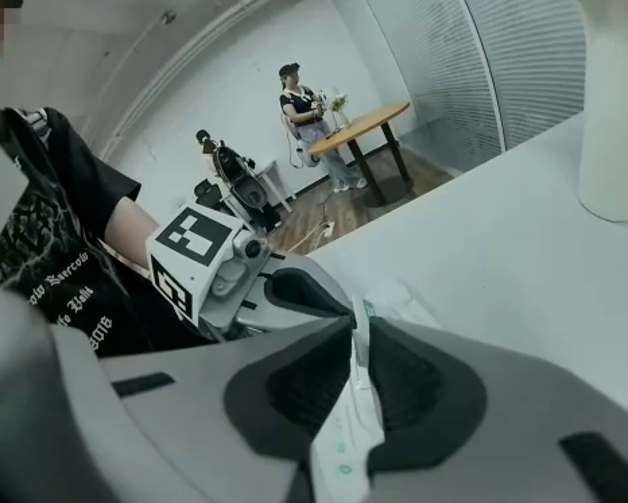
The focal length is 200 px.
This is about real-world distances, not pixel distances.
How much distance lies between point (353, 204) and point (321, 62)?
213.3cm

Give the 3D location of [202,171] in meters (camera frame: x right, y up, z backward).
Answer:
(-2.035, 1.333, -3.381)

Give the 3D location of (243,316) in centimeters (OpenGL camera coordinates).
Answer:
(-6.2, -5.6, -17.9)

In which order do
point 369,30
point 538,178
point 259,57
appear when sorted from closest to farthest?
point 538,178 < point 369,30 < point 259,57

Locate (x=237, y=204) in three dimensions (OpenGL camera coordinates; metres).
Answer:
(-1.263, 0.738, -3.291)

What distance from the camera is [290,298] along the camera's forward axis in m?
0.229

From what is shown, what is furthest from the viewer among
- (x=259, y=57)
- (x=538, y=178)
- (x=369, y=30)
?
(x=259, y=57)

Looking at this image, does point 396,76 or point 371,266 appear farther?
point 396,76

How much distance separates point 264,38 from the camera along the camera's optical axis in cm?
204.5

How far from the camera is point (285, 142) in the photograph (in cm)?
294.2

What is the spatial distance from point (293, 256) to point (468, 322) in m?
0.193

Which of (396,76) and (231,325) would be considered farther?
(396,76)

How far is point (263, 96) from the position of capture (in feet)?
8.401

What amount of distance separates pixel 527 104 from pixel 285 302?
1.029 m

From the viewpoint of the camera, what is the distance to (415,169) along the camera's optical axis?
193.9 cm

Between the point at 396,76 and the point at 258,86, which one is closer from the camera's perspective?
the point at 396,76

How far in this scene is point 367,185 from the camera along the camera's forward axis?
233.9 centimetres

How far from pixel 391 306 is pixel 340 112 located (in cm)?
189.0

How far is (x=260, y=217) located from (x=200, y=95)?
2236 millimetres

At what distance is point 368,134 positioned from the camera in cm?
280.1

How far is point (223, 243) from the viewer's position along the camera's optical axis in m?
0.186

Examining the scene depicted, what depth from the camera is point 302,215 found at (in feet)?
9.406

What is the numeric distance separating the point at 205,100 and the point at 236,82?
0.596 m
